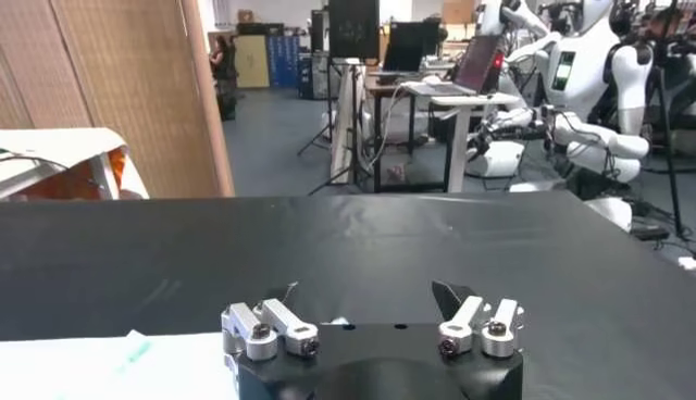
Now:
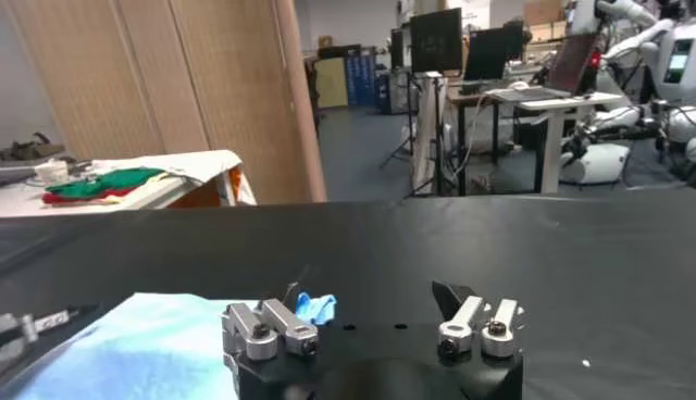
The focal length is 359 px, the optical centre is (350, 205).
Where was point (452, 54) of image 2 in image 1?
[370, 43]
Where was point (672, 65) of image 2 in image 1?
[559, 74]
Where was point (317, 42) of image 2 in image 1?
[236, 16]
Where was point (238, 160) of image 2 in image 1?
[121, 141]
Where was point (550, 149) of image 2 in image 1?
[457, 145]
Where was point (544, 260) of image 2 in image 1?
[435, 270]
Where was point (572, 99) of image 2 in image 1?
[477, 97]
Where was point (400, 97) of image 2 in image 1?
[321, 82]
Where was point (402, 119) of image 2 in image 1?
[323, 105]
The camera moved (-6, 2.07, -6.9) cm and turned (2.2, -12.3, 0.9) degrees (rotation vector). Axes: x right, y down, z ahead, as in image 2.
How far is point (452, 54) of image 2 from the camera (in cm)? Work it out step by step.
Same point in image 1: (370, 43)
Lens distortion: small
With the camera's turn undone = (370, 43) rotated by (-2.2, 12.3, -0.9) degrees = (446, 53)
Shift in x = 446 - 452 = -6 px, too small to triangulate
Depth by eye ~ 202.0 cm
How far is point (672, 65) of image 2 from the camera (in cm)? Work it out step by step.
Same point in image 1: (559, 74)
Lens distortion: small
With the camera's turn undone = (559, 74) rotated by (-2.2, 12.3, -0.9) degrees = (672, 64)
Shift in y = 64 - 65 = -1 px, too small to triangulate
Depth by eye ~ 142.7 cm
